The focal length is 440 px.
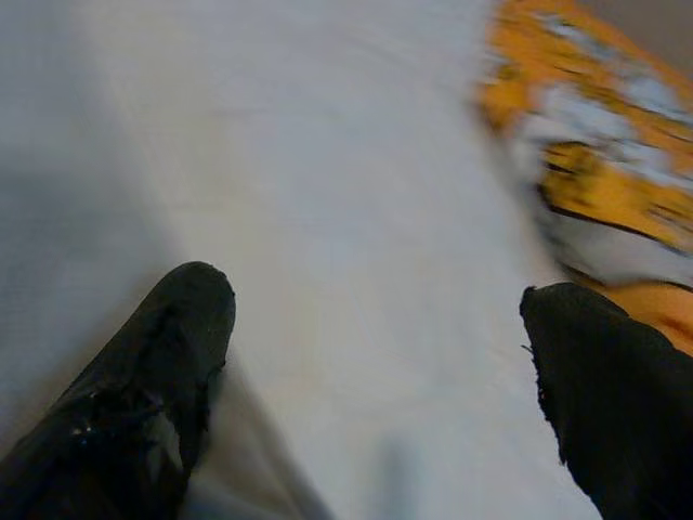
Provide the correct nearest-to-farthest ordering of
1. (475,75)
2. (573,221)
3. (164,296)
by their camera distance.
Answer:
1. (164,296)
2. (573,221)
3. (475,75)

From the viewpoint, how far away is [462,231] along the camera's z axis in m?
0.334

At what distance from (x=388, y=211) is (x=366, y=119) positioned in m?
0.103

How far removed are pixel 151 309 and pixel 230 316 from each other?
0.083 feet

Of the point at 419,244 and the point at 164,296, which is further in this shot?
the point at 419,244

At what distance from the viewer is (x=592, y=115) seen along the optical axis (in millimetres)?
553

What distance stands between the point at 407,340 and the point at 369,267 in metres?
0.051

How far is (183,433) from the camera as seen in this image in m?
0.073

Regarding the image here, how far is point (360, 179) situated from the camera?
12.71 inches

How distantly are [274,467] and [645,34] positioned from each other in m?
1.134

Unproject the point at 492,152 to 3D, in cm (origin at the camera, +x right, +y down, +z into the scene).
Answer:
(12.7, -8.9, 37.8)

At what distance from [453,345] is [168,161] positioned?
200mm

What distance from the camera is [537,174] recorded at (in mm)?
345

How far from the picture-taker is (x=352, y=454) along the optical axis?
0.204 meters

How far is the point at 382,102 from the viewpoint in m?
0.399

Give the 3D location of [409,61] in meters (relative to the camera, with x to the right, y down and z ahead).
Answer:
(0.071, -0.207, 0.469)

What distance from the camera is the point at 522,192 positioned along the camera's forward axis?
1.148ft

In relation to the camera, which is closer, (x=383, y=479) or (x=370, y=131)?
(x=383, y=479)

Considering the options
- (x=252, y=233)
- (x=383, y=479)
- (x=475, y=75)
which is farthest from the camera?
(x=475, y=75)

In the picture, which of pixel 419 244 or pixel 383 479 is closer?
pixel 383 479

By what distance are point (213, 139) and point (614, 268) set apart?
272 mm

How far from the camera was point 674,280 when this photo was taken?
0.278m

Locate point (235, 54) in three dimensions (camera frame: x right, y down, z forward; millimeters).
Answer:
(-85, -161, 354)
